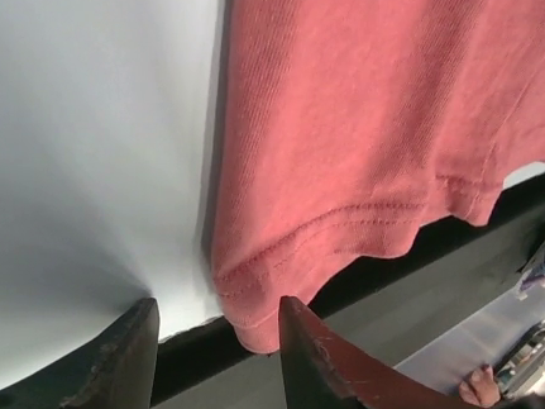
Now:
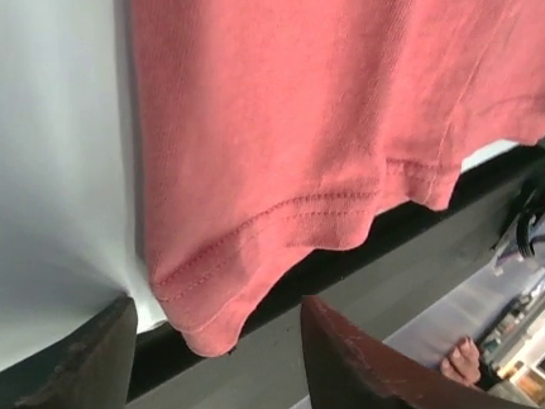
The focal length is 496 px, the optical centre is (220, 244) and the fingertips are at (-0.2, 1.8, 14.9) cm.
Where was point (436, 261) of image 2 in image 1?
[464, 281]
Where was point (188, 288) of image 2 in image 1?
[247, 285]
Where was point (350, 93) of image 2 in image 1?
[408, 108]
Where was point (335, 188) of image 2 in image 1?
[385, 198]
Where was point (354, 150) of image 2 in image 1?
[407, 162]
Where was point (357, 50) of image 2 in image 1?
[418, 68]
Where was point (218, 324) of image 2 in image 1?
[272, 322]
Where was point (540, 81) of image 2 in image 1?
out of view
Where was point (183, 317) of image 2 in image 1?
[242, 312]
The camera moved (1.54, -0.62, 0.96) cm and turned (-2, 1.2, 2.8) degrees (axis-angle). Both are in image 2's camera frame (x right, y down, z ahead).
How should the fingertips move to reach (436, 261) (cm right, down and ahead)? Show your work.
In image 1: (464, 281)
Lens distortion: small
Corrected for the turn = (464, 281) rotated by (2, -1.2, -2.8) degrees = (452, 252)
Parallax in x = 452 - 436 = 16 px
Pixels from centre = 452 - 220 = 232 px
Depth = (focal length * move right - pixels from centre * move ahead) / parallax = (496 * 1.54 - 232 * 0.96) / 16 = (763.84 - 222.72) / 16 = 541.12 / 16 = 33.8 cm
Right of the camera = (x - centre x) * depth / focal length = (436 - 220) * 33.8 / 496 = 14.7 cm
Down from the camera = (y - centre y) * depth / focal length = (261 - 244) * 33.8 / 496 = 1.2 cm
Offset = (right, down, depth) - fingertips = (14.7, 1.2, 33.8) - (-0.2, 1.8, 14.9) = (14.9, -0.6, 18.9) cm
Between the fingers? no
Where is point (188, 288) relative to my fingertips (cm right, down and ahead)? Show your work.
In image 1: (247, 285)
Lens distortion: small
Corrected for the turn = (247, 285) rotated by (2, -1.2, -2.8) degrees = (238, 266)
Parallax in x = 238 - 188 = 50 px
Pixels from centre = 238 - 220 = 18 px
Depth = (focal length * move right - pixels from centre * move ahead) / parallax = (496 * 1.54 - 18 * 0.96) / 50 = (763.84 - 17.28) / 50 = 746.56 / 50 = 14.9 cm
Right of the camera = (x - centre x) * depth / focal length = (188 - 220) * 14.9 / 496 = -1.0 cm
Down from the camera = (y - centre y) * depth / focal length = (288 - 244) * 14.9 / 496 = 1.3 cm
Offset = (right, down, depth) - fingertips = (-1.0, 1.3, 14.9) - (-0.2, 1.8, 14.9) = (-0.8, -0.5, 0.0) cm
Between the fingers? yes
